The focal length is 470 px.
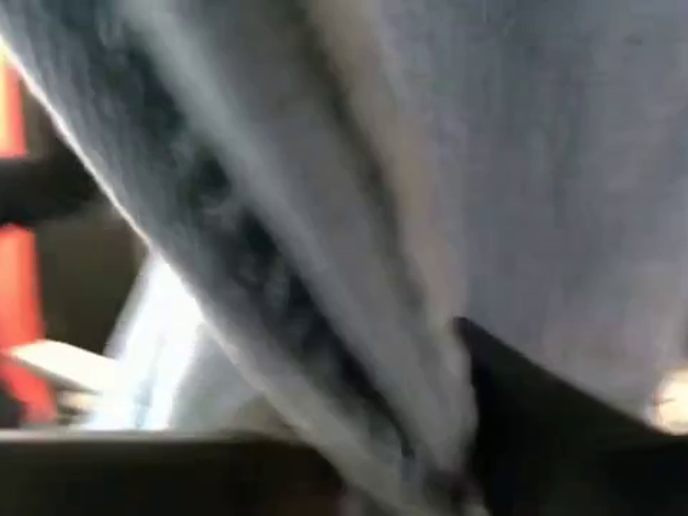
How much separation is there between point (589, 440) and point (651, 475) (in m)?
0.014

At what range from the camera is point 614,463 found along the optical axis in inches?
1.82

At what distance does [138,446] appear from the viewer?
3.6 cm

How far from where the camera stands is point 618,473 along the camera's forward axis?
1.77 inches

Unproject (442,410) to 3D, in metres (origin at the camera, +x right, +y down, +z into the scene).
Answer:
(0.016, 0.026, 0.077)

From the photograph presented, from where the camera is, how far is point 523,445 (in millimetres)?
65

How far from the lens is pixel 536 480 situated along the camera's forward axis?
0.201ft

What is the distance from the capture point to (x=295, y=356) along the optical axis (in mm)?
73

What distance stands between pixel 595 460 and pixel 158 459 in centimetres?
4.5

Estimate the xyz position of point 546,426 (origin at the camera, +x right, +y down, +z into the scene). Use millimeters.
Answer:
(27, 22, 60)

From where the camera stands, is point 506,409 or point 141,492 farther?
point 506,409

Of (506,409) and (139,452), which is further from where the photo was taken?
(506,409)

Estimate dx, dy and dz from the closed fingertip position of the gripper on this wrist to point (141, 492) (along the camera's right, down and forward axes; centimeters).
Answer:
(-3.0, -0.1, -7.3)

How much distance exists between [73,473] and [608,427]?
59 millimetres

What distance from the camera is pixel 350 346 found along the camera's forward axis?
72 mm

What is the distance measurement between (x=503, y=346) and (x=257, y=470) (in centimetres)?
6.3

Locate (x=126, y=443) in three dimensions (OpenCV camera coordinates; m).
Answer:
(-0.017, 0.014, 0.036)

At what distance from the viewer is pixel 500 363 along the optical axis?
0.257 ft

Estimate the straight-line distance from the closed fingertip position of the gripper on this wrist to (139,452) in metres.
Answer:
0.080

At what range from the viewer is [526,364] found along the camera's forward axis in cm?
7.8

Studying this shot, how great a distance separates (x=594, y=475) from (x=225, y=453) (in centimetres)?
3.9
